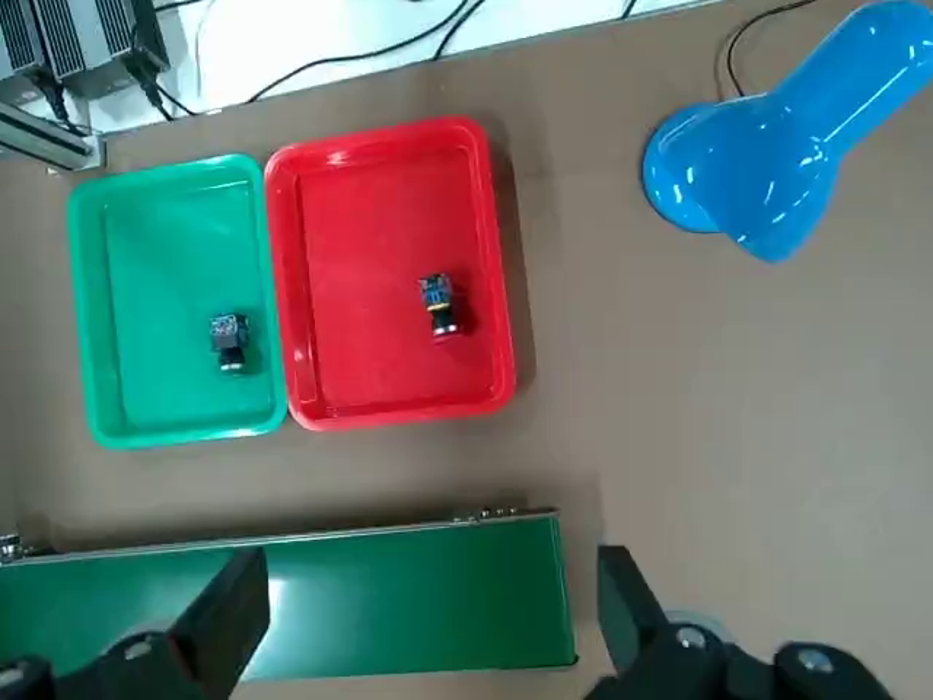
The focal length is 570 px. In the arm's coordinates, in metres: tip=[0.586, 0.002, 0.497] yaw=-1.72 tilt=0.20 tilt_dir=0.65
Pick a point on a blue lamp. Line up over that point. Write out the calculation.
Blue lamp: at (744, 168)
Spot straight below the gripper: (525, 410)
Error right in the picture ≈ 0.142 m
Error up in the picture ≈ 0.164 m
Picture right, in the arm's axes = (cos(yaw), sin(yaw)) = (cos(-1.72), sin(-1.72)) = (-0.149, -0.989)
Picture up, in the arm's axes = (-sin(yaw), cos(yaw)) = (0.989, -0.149)
Move = error right × picture right + error up × picture up = 0.142 × (-0.149, -0.989) + 0.164 × (0.989, -0.149) = (0.141, -0.165) m
Goal = tip + move = (0.586, 0.002) + (0.141, -0.165) = (0.727, -0.163) m
Length of the move = √(0.141² + (-0.165)²) = 0.217 m
Lined up to begin with (within 0.02 m)? 0.217 ≥ 0.02, so no
